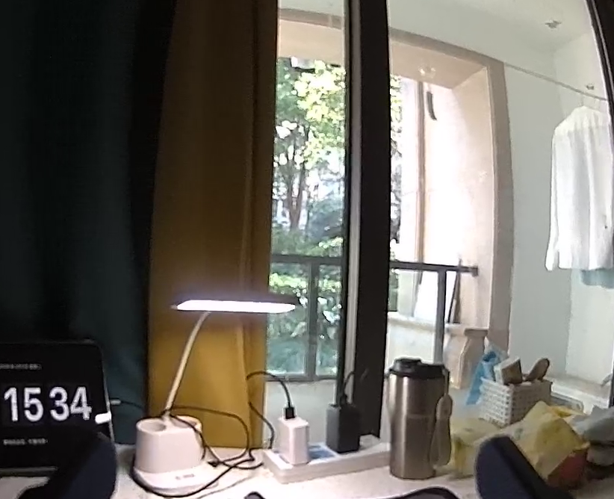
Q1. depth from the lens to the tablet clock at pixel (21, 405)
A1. Roughly 48.7 cm.

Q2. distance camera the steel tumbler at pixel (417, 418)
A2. I'd estimate 56.6 cm.

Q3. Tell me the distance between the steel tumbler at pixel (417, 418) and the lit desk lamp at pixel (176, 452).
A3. The distance is about 32.2 cm.

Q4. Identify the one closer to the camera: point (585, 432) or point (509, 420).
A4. Point (585, 432) is closer to the camera.

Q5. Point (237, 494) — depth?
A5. About 50.3 cm.

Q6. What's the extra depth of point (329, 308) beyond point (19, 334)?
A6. by 32.5 cm

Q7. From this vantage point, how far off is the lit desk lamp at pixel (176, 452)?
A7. It's about 53.8 cm away.

